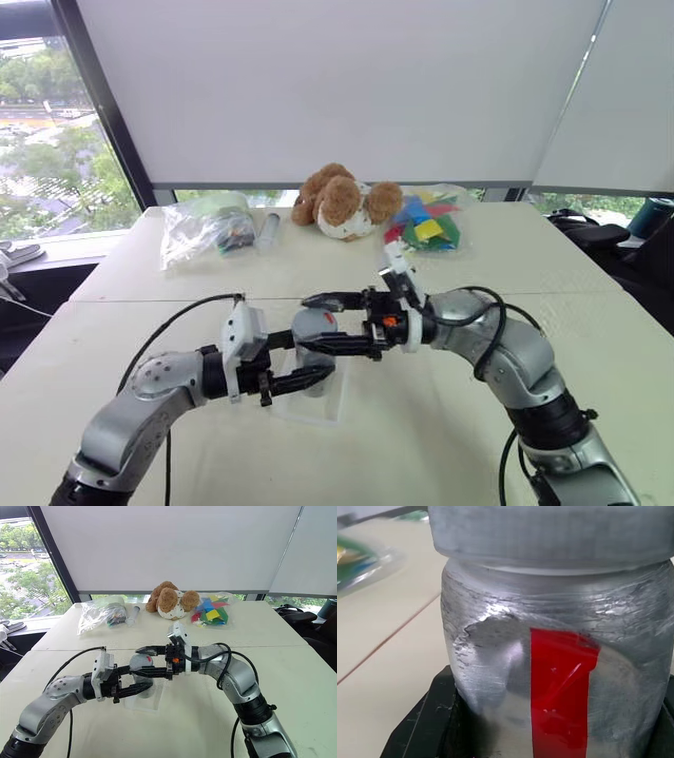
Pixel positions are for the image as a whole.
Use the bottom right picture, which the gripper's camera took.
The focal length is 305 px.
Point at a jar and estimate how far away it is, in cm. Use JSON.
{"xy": [558, 683], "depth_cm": 5.6}
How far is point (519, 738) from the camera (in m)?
0.064
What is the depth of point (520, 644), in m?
0.056
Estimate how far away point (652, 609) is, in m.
0.056
